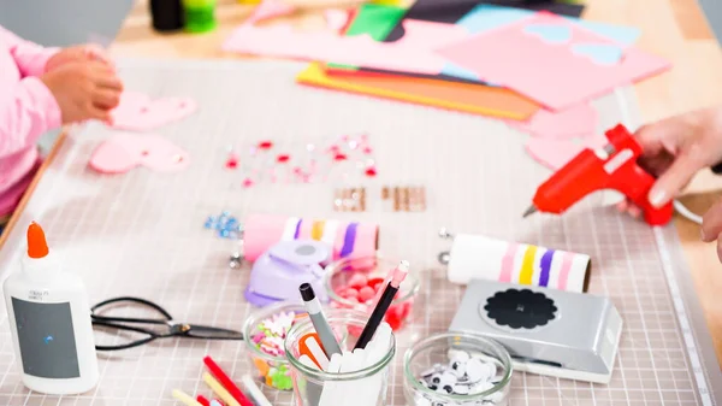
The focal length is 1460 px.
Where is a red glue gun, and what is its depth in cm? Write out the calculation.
Pixel: (602, 177)
Edges: (537, 189), (651, 175)
Span in the image = √((651 − 537)² + (189 − 175)²) = 115 px
Real span ≈ 10.1 cm
Depth = focal length × real span / span in the image = 1460 × 10.1 / 115 = 128.2 cm
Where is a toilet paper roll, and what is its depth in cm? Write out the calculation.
Pixel: (516, 264)
Edges: (449, 256), (589, 272)
Span in the image = √((589 − 449)² + (272 − 256)²) = 141 px
Real span ≈ 11.4 cm
Depth = focal length × real span / span in the image = 1460 × 11.4 / 141 = 118.0 cm
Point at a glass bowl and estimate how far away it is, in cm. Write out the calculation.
Pixel: (368, 281)
Edges: (325, 272), (413, 302)
Span in the image = √((413 − 325)² + (302 − 272)²) = 93 px
Real span ≈ 7.6 cm
Depth = focal length × real span / span in the image = 1460 × 7.6 / 93 = 119.3 cm
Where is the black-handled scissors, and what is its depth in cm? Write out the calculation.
Pixel: (152, 334)
Edges: (90, 317), (242, 336)
Span in the image = √((242 − 90)² + (336 − 317)²) = 153 px
Real span ≈ 12.0 cm
Depth = focal length × real span / span in the image = 1460 × 12.0 / 153 = 114.5 cm
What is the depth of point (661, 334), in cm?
114.5
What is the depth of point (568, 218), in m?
1.30
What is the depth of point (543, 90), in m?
1.49
